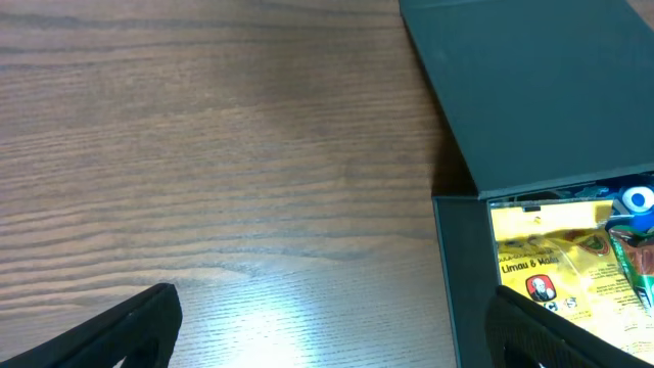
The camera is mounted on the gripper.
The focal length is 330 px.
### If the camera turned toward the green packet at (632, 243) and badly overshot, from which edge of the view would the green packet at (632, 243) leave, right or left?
left

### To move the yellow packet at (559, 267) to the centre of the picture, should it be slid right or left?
left

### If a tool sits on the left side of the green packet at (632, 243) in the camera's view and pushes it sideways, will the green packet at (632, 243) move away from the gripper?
yes

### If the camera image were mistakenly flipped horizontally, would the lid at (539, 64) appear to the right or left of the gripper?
left

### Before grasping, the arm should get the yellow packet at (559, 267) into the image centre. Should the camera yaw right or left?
right

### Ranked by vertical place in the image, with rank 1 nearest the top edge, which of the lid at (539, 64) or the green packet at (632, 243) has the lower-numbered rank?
the lid

